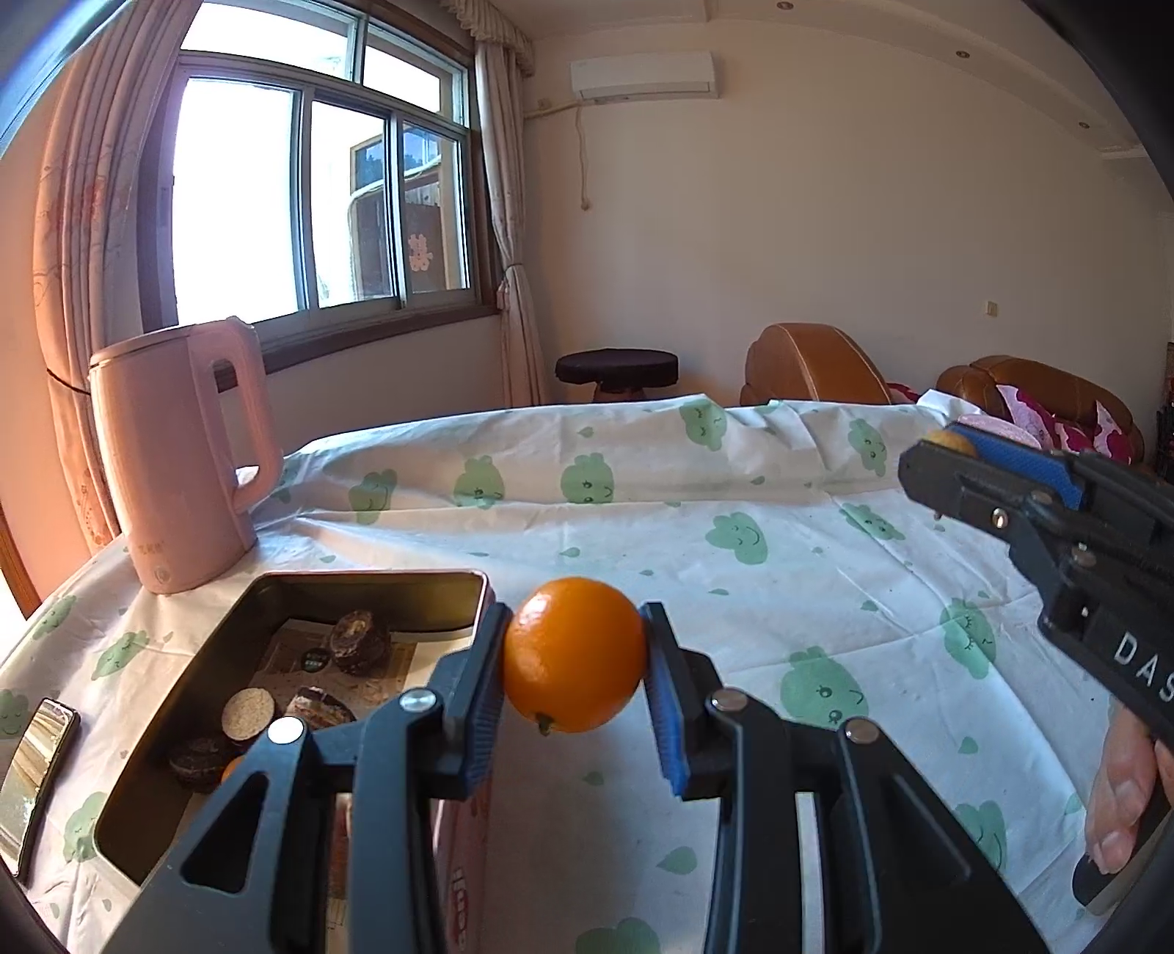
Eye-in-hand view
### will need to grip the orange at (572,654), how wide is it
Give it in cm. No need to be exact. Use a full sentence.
From the image, the width of the orange at (572,654) is estimated at 3 cm.

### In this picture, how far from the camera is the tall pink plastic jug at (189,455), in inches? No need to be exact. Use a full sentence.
The tall pink plastic jug at (189,455) is at a depth of 10 in.

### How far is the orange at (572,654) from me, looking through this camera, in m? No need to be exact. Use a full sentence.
The orange at (572,654) has a depth from the camera of 0.09 m.

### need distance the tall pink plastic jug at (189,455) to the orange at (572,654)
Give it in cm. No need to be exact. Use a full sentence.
The real-world distance between the tall pink plastic jug at (189,455) and the orange at (572,654) is approximately 36 cm.

